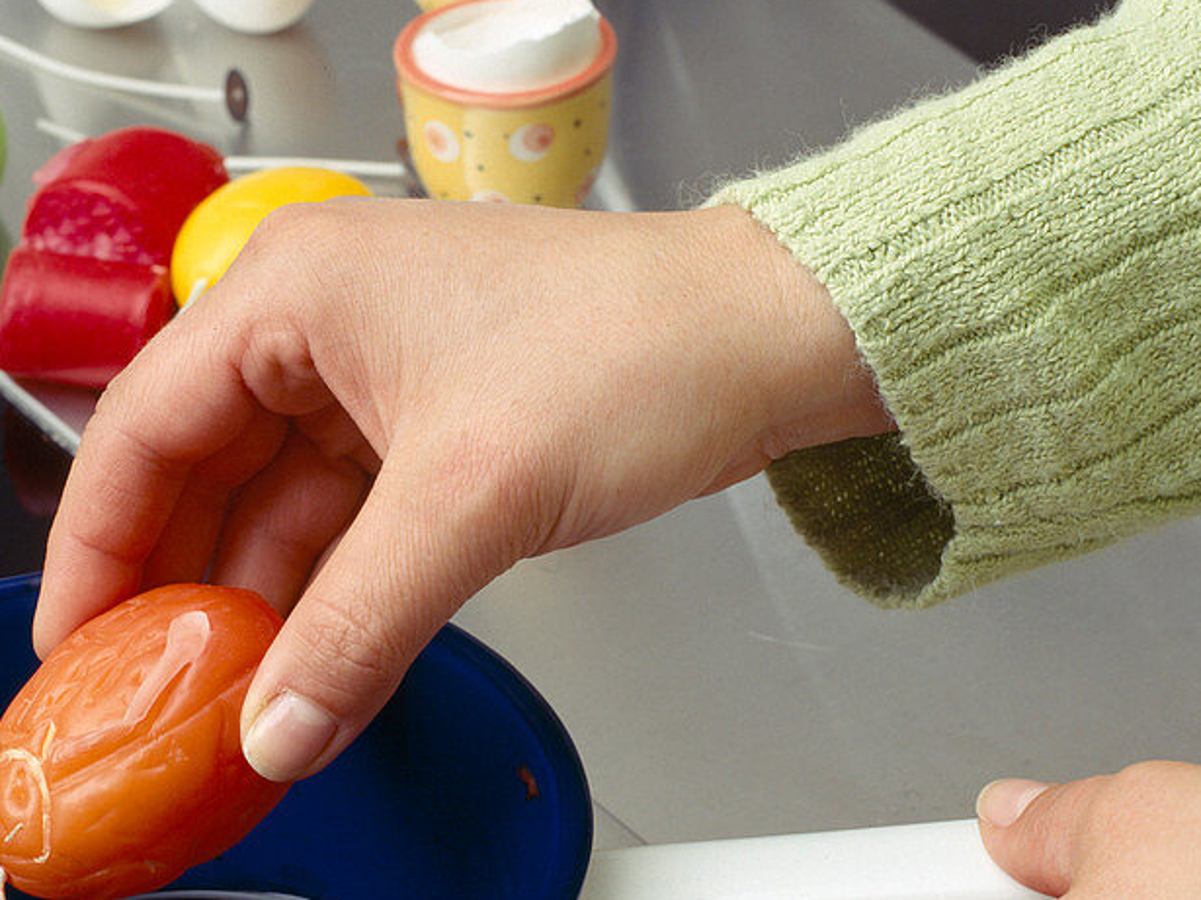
Query: How distant is the white eggshell half located at column 510, row 41 from the white wick string located at column 102, row 79 in cm?
Result: Straight line: 15 cm.
Query: What is the depth value of the white wick string located at column 102, row 79 in cm?
Result: I'd say 87 cm.
Query: What's the distance to the white eggshell half located at column 510, row 41 from the camera position in cm?
Result: 76 cm from the camera.
